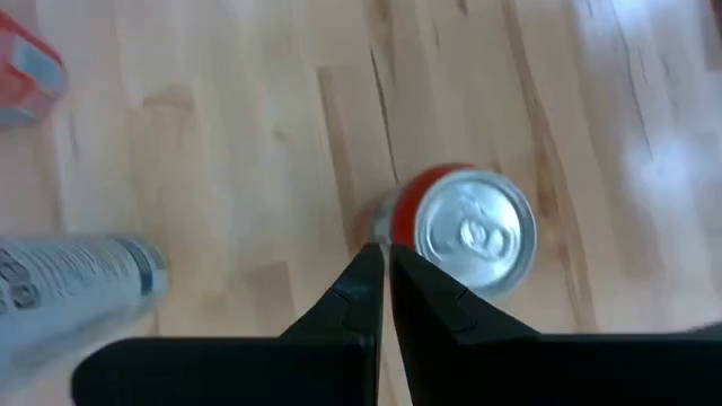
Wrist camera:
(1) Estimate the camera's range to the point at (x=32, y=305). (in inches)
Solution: 4.5 inches, roughly.
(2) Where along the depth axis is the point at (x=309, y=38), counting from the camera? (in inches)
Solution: Roughly 10.7 inches from the viewpoint.
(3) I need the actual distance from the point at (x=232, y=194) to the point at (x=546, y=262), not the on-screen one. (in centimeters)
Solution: Close to 24.4 centimeters.
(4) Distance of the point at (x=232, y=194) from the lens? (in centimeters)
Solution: Its depth is about 25.3 centimeters.
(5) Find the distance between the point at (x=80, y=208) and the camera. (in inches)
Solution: Somewhere near 9.3 inches.
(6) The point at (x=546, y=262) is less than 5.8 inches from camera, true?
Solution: no
